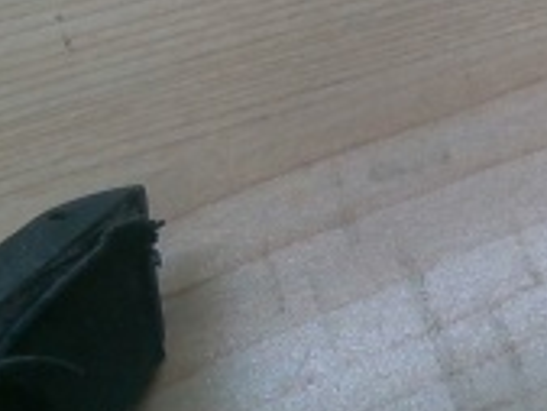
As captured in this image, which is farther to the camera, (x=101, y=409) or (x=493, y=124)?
(x=493, y=124)

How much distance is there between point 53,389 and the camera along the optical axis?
0.239ft

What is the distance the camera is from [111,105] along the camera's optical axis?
12.4 centimetres

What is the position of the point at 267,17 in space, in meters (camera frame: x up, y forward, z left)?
(0.033, 0.125, 0.001)

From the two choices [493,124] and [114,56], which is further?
[114,56]

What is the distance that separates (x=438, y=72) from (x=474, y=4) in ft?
0.05

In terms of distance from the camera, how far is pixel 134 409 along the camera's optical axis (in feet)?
0.34

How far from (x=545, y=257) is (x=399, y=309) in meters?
0.02

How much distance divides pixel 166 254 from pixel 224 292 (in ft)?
0.04

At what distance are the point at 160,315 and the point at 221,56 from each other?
4.6cm

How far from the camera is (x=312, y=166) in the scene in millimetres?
111

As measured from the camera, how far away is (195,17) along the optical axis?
0.13 meters

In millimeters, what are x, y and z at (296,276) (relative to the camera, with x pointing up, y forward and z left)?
(-10, 105, -4)

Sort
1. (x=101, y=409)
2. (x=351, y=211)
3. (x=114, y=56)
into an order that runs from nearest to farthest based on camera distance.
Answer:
(x=101, y=409) < (x=351, y=211) < (x=114, y=56)

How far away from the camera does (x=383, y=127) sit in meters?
0.11

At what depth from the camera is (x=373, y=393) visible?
0.10m

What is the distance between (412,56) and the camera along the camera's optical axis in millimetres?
115

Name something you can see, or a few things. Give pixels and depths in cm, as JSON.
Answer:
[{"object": "wooden table", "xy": [415, 27], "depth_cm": 11.8}]
